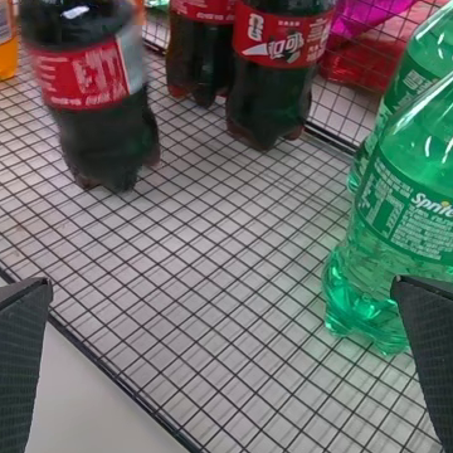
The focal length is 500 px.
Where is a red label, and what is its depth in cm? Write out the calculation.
Position in the image: (273, 40)
Edge pixels: (234, 31), (325, 42)
Size in the image = sqrt((325 - 234)**2 + (42 - 31)**2) = 92 px
Physical size ~ 5.8 cm
Distance from the camera = focal length * physical size / size in the image = 500 * 5.8 / 92 = 31.5 cm
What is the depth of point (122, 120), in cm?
27.6
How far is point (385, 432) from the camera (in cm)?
23.0
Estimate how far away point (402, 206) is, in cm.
19.7
